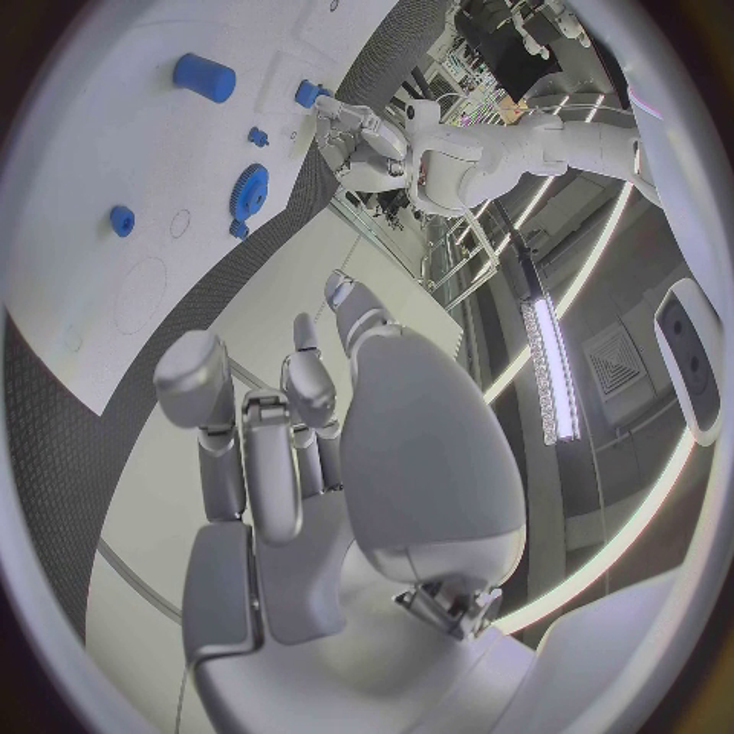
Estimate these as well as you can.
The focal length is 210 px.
- farther of point <295, 185> and point <473, 309>: point <473, 309>
- Distance (point <216, 211>, point <534, 413>) (inches): 105.4
- point <506, 343> observed depth (inches): 92.1
- distance from camera to point <216, 211> (inches): 6.8
- point <250, 337> distance from viewpoint (inches): 39.8
